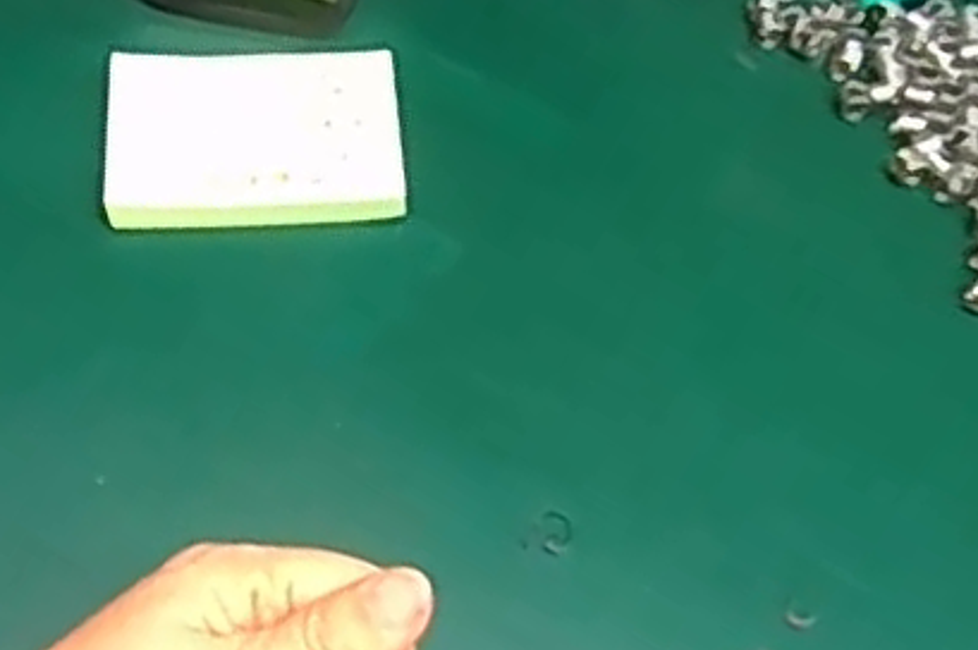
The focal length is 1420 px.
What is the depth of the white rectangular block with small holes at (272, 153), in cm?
47.0
